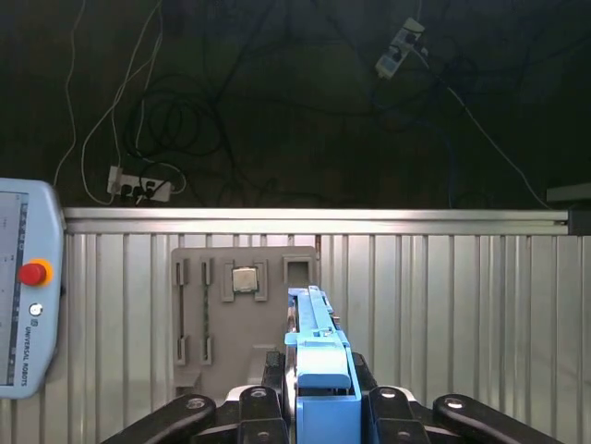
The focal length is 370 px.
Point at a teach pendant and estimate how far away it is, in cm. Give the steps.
Position in the image: (29, 315)
Endpoints: (31, 180), (31, 395)
Apparent size = 395 - 180 = 215 px
Actual size ≈ 29.1 cm
Distance = focal length · actual size / apparent size = 370 · 29.1 / 215 = 50.1 cm
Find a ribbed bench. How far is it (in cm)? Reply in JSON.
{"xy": [463, 315], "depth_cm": 54.2}
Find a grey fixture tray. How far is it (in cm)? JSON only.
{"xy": [217, 319], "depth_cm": 52.2}
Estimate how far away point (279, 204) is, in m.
1.364
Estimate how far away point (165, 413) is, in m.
0.101
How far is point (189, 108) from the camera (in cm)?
135.8
